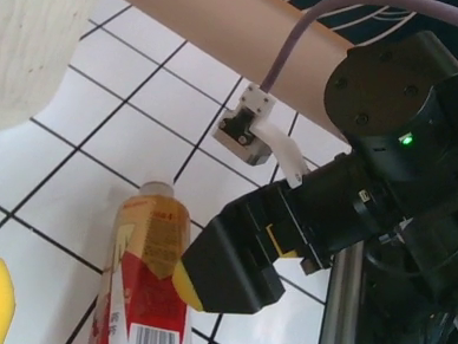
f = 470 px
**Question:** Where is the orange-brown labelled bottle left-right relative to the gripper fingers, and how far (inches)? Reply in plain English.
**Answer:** With respect to the gripper tips, the lateral displacement of the orange-brown labelled bottle is 2.5in to the left.

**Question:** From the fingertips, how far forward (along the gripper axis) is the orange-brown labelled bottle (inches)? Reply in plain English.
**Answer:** The approach-axis offset between the TCP and the orange-brown labelled bottle is 5.3in.

